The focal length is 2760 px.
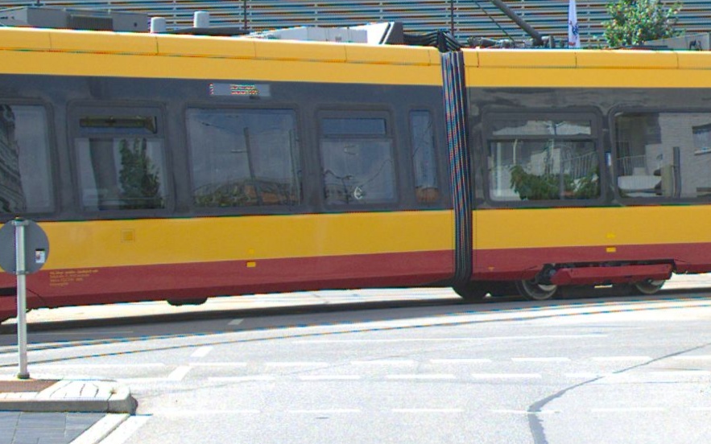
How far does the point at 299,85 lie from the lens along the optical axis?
33007 mm

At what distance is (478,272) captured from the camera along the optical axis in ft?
116

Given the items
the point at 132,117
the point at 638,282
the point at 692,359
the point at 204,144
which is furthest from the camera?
the point at 638,282

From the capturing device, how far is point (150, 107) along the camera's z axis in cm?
3140

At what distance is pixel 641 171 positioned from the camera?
3700cm

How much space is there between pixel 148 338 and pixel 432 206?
7131 millimetres

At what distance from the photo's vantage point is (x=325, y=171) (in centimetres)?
3636

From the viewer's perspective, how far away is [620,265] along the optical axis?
37022 mm

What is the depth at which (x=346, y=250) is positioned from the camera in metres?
33.5

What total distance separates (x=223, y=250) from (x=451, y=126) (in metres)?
4.81

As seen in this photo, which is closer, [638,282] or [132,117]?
[132,117]

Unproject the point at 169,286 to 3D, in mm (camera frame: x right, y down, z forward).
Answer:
(-2099, 729, 31275)

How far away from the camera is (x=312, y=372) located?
22884mm

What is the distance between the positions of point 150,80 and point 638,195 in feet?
27.4

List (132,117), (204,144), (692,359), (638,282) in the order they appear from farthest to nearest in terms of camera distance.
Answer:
(638,282) > (132,117) > (204,144) > (692,359)

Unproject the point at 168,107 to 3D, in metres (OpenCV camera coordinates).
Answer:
(-2.12, -1.30, 31.57)

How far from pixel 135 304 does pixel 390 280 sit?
431 centimetres

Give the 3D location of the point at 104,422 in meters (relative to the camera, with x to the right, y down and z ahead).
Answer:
(-1.64, 1.30, 18.06)

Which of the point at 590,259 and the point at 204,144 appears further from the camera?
the point at 590,259

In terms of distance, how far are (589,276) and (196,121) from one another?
575 cm

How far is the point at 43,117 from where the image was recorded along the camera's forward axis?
110 feet

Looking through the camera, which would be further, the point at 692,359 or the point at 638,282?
the point at 638,282

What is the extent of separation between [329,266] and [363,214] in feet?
2.87
